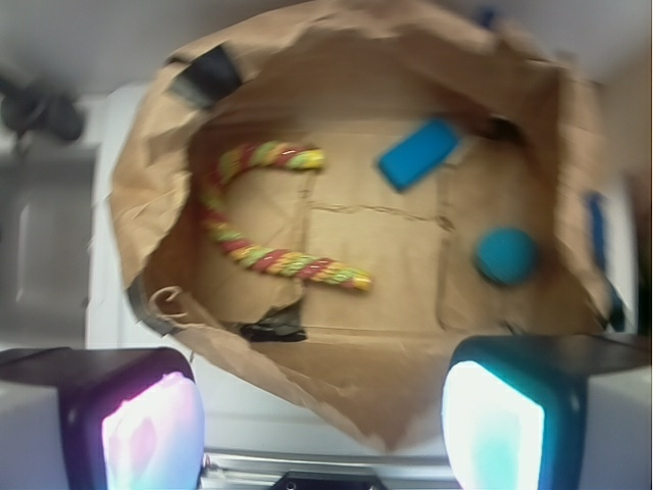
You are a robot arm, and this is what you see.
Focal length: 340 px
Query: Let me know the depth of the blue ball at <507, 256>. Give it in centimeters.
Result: 22.5
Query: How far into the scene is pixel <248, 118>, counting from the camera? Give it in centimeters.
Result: 25.8
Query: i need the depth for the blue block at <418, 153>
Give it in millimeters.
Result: 245
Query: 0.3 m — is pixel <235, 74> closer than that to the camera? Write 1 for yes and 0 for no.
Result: 1
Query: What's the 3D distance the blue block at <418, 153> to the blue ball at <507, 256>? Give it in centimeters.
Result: 9.5
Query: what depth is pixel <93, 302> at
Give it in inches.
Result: 9.9
